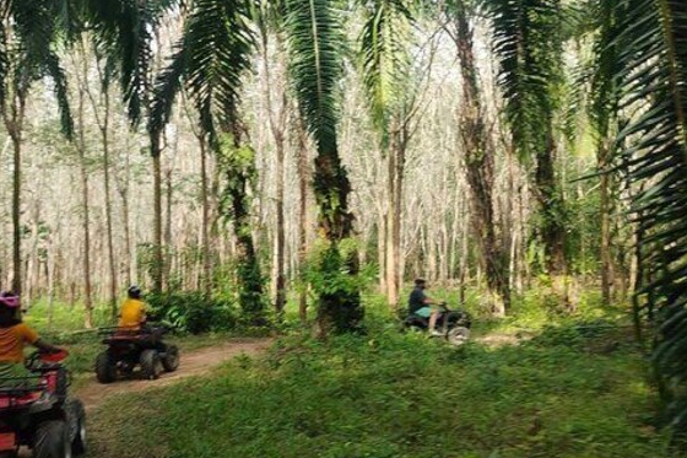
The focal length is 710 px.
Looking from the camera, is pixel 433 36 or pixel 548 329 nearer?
pixel 548 329

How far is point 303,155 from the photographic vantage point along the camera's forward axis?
790 inches

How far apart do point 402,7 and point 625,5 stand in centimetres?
350

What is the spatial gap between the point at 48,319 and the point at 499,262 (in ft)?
62.1

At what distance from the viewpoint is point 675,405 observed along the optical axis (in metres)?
4.74

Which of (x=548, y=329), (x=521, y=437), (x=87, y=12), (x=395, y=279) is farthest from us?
(x=395, y=279)

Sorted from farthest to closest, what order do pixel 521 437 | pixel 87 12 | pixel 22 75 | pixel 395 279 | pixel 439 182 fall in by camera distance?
pixel 439 182 → pixel 395 279 → pixel 22 75 → pixel 87 12 → pixel 521 437

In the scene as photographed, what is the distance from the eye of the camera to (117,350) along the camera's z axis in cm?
1094

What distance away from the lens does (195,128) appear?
22.0 metres

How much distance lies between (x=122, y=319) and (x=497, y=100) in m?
15.9

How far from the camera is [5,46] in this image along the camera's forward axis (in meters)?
12.1

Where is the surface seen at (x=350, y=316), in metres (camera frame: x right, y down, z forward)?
(0.11, 1.53, 12.44)

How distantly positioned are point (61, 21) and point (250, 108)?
2198cm

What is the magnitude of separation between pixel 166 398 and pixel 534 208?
923 centimetres

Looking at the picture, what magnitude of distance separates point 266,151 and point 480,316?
67.6ft

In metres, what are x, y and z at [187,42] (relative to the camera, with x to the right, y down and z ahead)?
(-1.48, -1.76, 6.61)

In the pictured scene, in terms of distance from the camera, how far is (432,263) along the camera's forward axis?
153 ft

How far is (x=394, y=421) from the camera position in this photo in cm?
654

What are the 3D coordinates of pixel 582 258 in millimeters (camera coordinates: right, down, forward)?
(5371, 678, 16615)

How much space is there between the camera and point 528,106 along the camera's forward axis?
7568 mm

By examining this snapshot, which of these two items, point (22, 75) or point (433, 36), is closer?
point (22, 75)

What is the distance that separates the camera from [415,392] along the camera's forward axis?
758 cm
